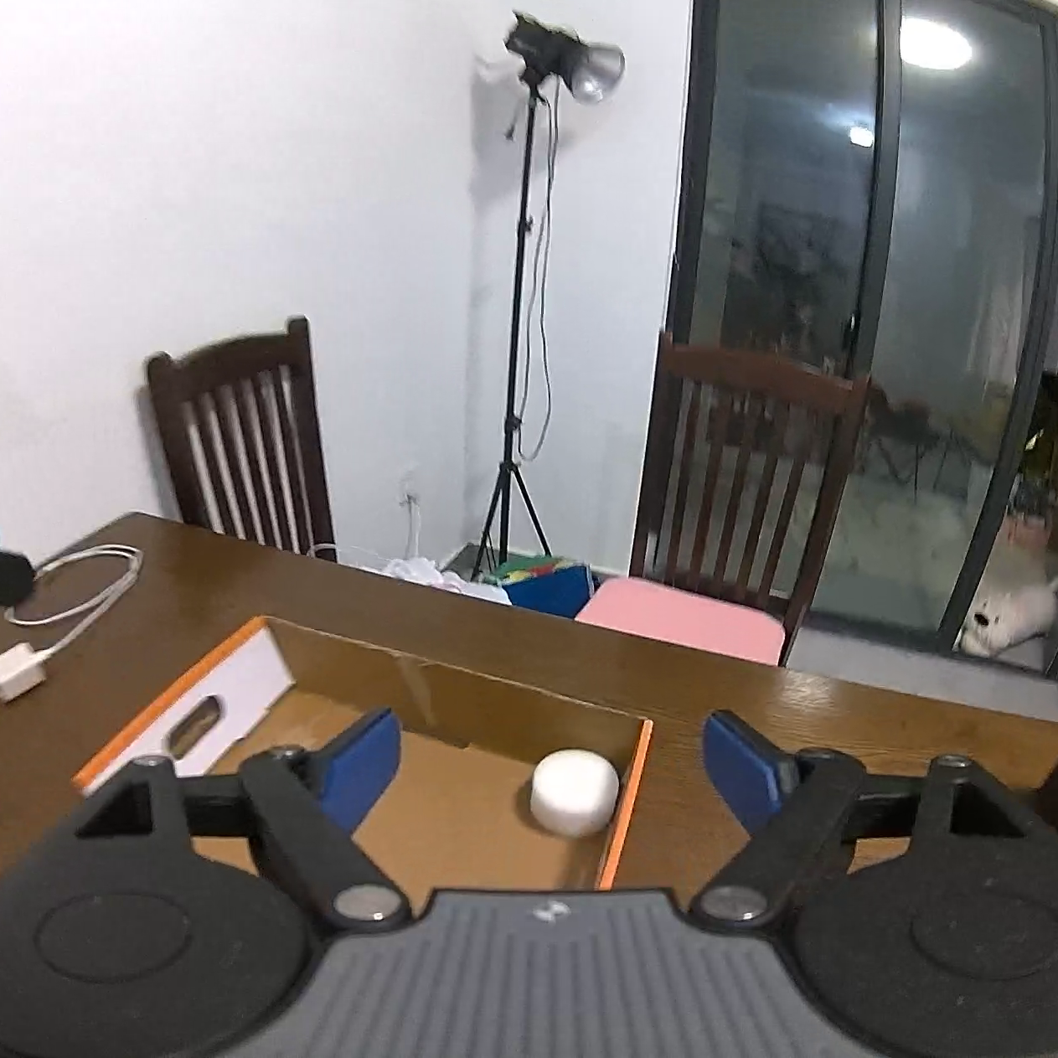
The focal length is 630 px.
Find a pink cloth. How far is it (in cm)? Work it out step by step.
Position in the image: (633, 606)
Edges: (593, 596), (784, 641)
Size in pixels = √((784 − 593)² + (641 − 596)²) = 196 px
Real size ≈ 36.7 cm
Depth = focal length × real size / size in pixels = 630 × 36.7 / 196 = 118.0 cm
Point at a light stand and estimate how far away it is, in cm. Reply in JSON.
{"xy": [591, 69], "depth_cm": 115.1}
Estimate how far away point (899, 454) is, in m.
1.767
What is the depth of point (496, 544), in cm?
199.9
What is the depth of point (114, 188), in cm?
57.9
